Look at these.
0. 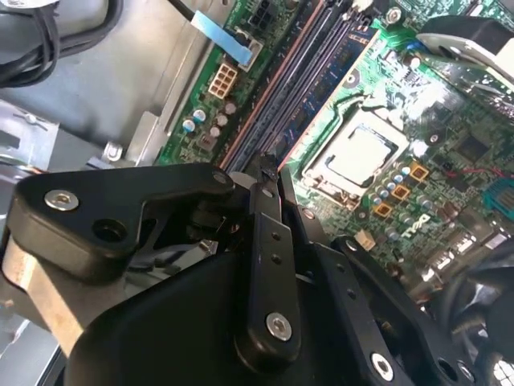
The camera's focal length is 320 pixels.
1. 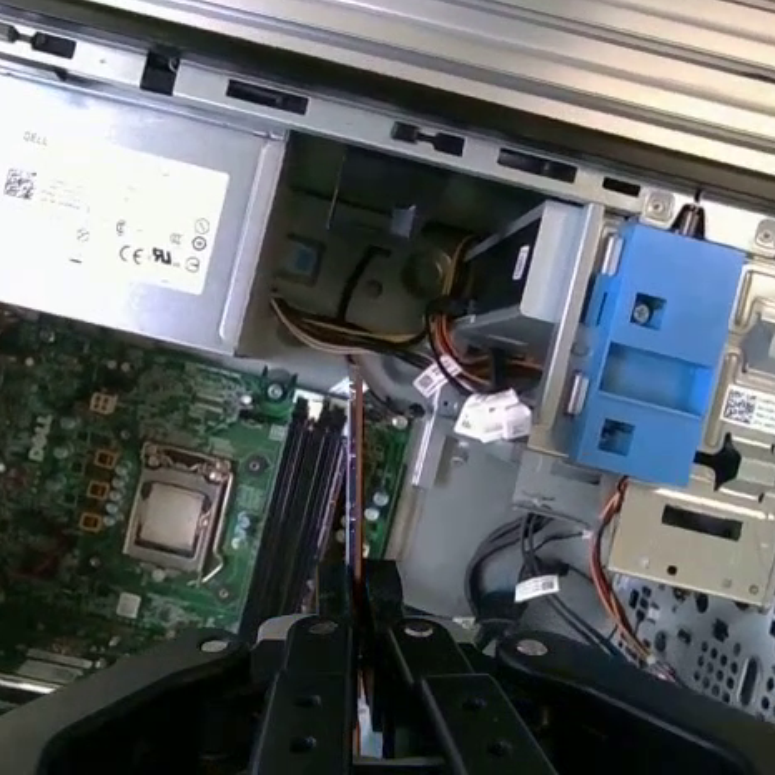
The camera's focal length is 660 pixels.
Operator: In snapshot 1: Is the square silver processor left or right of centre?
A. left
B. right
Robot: A
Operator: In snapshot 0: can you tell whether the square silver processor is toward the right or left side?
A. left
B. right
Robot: B
